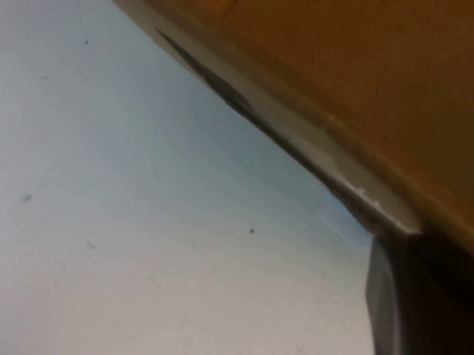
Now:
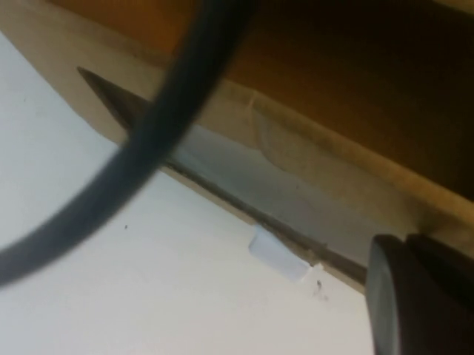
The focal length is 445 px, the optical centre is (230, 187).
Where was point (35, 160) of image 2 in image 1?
out of view
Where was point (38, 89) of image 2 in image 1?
out of view
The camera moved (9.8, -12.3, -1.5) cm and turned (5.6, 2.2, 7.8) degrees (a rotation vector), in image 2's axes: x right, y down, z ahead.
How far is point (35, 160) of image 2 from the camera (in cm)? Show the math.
In image 1: out of view, so can't triangulate
Depth ≈ 47.9 cm
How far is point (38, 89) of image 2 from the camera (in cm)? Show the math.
In image 1: out of view, so can't triangulate
Depth ≈ 51.6 cm
